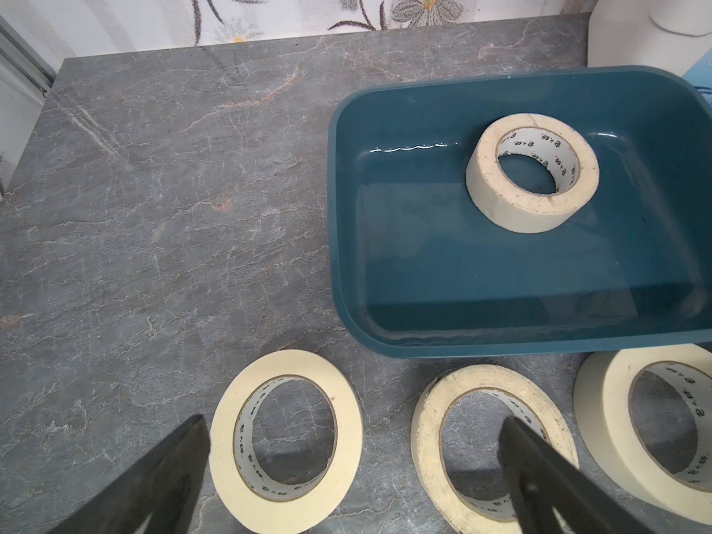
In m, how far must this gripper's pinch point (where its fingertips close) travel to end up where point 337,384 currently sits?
0.144

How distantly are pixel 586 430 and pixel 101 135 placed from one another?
60.6cm

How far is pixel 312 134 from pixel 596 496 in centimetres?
38.2

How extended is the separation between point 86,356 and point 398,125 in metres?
0.386

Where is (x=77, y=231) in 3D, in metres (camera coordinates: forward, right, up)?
(0.333, -0.318, 0.038)

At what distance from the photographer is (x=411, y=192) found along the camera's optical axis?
32.9 cm

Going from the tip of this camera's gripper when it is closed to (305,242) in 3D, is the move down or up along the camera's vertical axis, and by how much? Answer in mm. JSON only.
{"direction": "up", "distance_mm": 74}

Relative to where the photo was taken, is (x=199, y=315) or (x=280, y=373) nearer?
(x=280, y=373)

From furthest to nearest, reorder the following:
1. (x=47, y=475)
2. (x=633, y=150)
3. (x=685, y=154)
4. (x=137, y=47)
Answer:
(x=137, y=47), (x=633, y=150), (x=685, y=154), (x=47, y=475)

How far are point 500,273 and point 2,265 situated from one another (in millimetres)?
531

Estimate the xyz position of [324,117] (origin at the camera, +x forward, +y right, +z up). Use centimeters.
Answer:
(38.0, -4.1, 17.9)

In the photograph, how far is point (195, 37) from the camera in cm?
43.2

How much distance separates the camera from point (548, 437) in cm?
21.9

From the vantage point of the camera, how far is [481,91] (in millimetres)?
302

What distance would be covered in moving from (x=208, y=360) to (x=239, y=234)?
125 mm

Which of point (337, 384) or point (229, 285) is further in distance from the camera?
point (229, 285)

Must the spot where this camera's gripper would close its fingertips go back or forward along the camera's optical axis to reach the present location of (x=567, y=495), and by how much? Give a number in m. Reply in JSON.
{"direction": "back", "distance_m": 0.032}

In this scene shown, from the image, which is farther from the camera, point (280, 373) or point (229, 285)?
point (229, 285)

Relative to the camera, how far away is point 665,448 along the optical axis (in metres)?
0.244

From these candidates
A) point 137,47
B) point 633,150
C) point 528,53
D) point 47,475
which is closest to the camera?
point 47,475

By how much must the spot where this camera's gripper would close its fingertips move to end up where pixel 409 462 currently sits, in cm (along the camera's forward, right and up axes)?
(15.0, 4.5, -10.0)

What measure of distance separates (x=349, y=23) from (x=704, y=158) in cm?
43.8

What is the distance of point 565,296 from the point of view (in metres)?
0.285

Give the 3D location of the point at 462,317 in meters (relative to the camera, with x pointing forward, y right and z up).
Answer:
(0.282, 0.099, -0.045)

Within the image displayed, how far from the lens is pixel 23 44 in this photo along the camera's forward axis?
1.361 feet

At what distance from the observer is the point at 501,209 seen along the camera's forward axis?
293 millimetres

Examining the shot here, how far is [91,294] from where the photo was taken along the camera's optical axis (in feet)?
1.004
